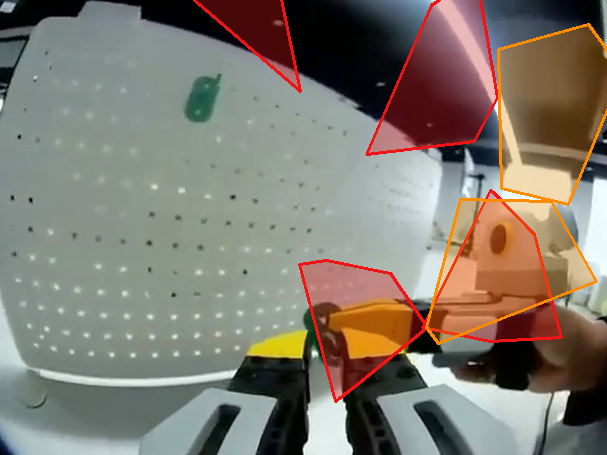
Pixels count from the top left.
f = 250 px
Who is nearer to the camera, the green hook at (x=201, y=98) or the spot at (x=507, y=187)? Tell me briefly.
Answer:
That would be the green hook at (x=201, y=98).
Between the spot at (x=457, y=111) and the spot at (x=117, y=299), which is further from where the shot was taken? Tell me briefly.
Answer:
It would be the spot at (x=457, y=111).
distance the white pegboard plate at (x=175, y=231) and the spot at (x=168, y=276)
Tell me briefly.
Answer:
It comes to 4.5 cm.
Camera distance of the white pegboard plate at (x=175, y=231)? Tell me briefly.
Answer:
Around 21.0 cm.
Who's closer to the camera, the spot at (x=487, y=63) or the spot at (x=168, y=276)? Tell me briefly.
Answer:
The spot at (x=168, y=276) is closer to the camera.
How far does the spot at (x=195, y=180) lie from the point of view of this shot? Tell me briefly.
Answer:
Roughly 21.1 cm.
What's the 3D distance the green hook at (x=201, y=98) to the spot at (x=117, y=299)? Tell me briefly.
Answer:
~20.4 cm
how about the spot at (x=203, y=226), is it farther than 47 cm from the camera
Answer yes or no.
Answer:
No
